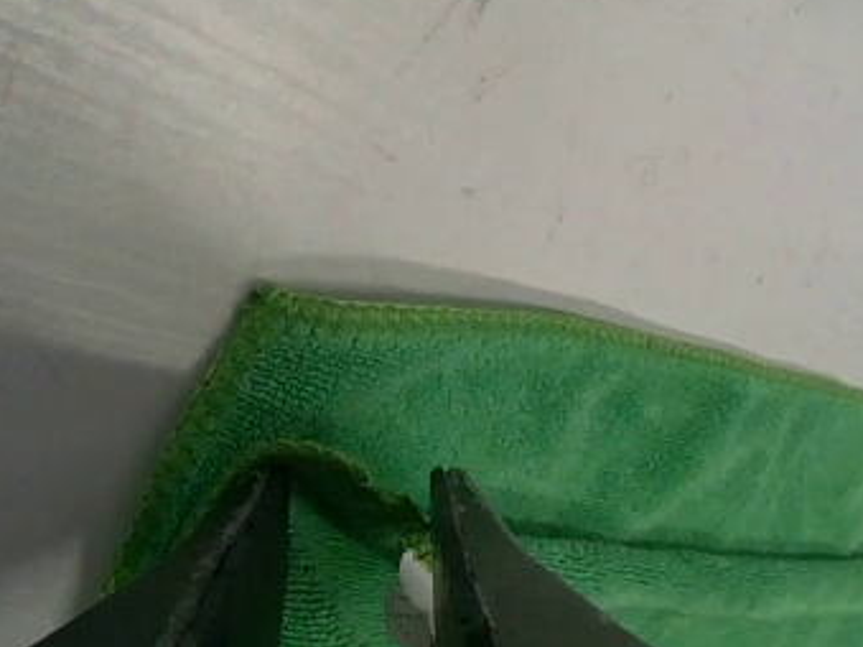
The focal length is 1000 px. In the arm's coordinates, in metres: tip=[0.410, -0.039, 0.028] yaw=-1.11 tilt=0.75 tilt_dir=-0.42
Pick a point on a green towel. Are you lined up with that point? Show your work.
Green towel: at (787, 526)
Where the gripper would land, going straight down: (317, 445)
Offset right in the picture ~ 0.156 m
Offset up in the picture ~ -0.081 m
Picture right, in the arm's axes = (cos(yaw), sin(yaw)) = (cos(-1.11), sin(-1.11)) = (0.445, -0.896)
Picture up, in the arm's axes = (-sin(yaw), cos(yaw)) = (0.896, 0.445)
Move = offset right * picture right + offset up * picture up = 0.156 * (0.445, -0.896) + (-0.081) * (0.896, 0.445) = (-0.003, -0.176) m
Target = tip + move = (0.410, -0.039) + (-0.003, -0.176) = (0.407, -0.215) m
Distance to move = sqrt((-0.003)**2 + (-0.176)**2) = 0.176 m
Lined up (within 0.02 m)? 0.176 >= 0.02, so no
